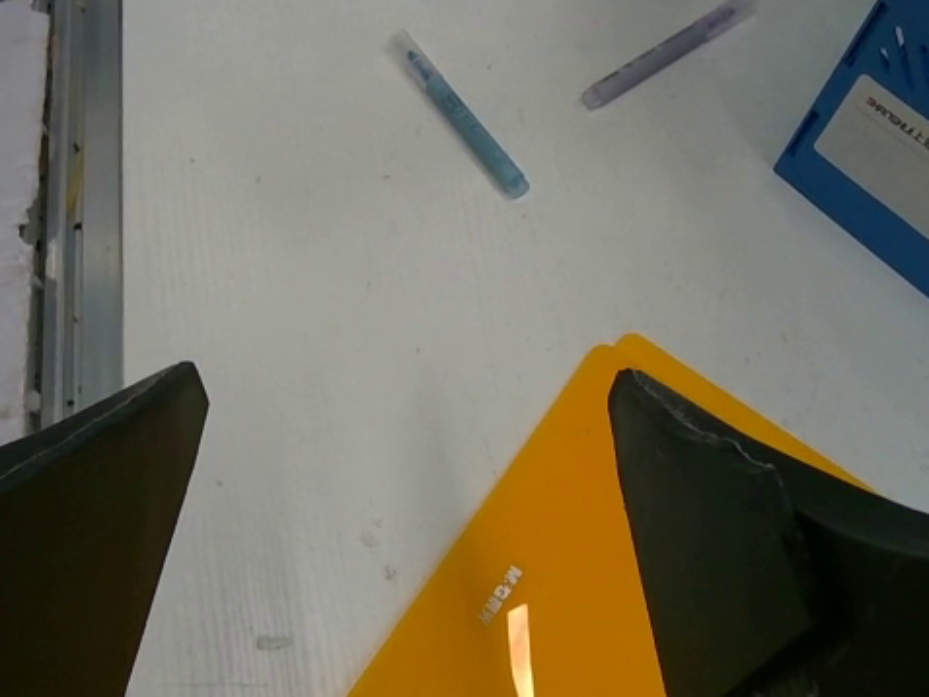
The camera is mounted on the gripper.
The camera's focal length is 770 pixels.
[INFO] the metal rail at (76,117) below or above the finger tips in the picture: above
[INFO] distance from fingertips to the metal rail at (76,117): 0.363 m
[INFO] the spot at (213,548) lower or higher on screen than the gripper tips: lower
